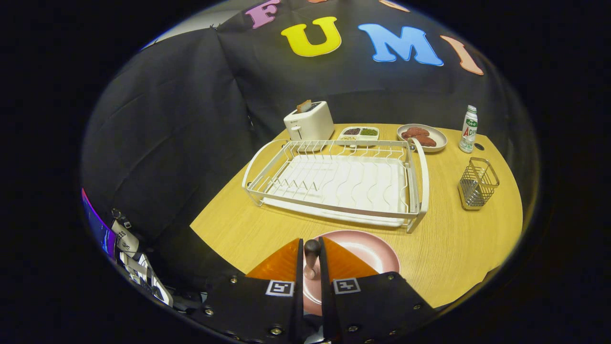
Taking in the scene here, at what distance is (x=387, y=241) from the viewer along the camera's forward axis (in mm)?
241

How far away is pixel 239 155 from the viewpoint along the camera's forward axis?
97.2cm

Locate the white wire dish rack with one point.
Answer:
(334, 179)

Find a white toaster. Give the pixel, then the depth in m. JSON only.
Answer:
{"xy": [309, 122], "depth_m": 0.485}

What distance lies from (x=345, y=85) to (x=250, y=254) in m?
0.811

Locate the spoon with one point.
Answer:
[312, 260]

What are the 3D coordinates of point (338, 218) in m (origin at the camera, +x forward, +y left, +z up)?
(0.297, -0.056, -0.090)

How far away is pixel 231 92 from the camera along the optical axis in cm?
76.5

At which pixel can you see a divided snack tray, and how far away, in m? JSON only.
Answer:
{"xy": [359, 134], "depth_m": 0.576}

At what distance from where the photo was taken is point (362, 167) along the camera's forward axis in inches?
16.13

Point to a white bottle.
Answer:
(468, 129)

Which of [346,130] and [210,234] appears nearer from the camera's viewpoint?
[210,234]

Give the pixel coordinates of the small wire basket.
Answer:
(477, 184)

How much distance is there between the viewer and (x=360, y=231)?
249 mm

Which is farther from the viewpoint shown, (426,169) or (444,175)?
(444,175)

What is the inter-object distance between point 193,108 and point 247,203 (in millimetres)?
755

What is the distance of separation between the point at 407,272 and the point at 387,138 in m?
0.504

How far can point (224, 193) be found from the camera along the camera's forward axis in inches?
20.24

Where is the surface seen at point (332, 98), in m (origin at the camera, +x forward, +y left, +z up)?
(0.672, -0.110, 0.449)

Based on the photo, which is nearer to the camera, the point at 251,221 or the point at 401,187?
the point at 401,187

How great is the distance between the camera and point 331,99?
0.675 meters

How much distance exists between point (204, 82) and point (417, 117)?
1.185 meters

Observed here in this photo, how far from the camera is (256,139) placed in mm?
1039
